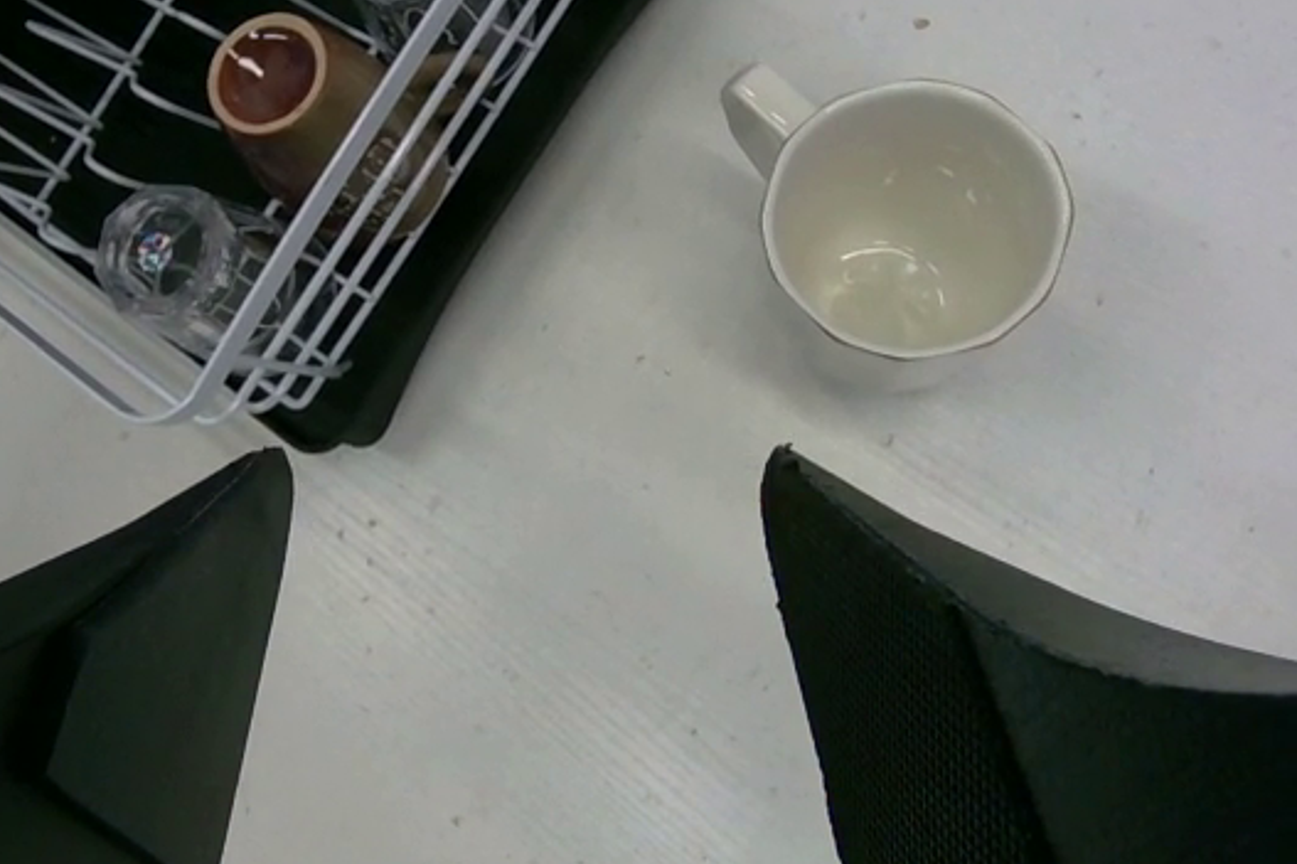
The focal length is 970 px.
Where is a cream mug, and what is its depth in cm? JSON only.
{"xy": [916, 215], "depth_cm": 33.0}
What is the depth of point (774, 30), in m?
0.410
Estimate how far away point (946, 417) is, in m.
0.360
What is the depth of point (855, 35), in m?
0.400
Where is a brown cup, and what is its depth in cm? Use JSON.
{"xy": [294, 82], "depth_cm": 29.8}
